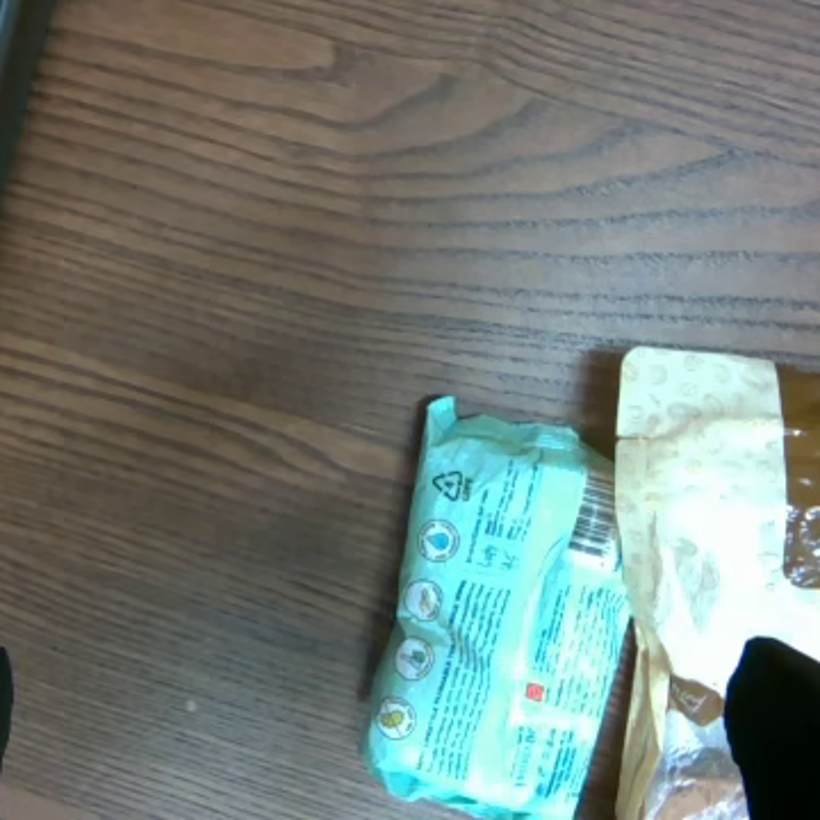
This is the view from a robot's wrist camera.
Please indicate whether the gripper jaws are to the right or left of the teal packet in the image.
Answer: Left.
Which sideways direction is away from the barcode for the gripper, left or right?
Answer: Left.
Which way in the image, up or down, should the robot move the teal packet to put it at the barcode?
Answer: Up.
Is advancing the gripper 19 centimeters too little to take its fingertips up to the barcode?
Answer: No.
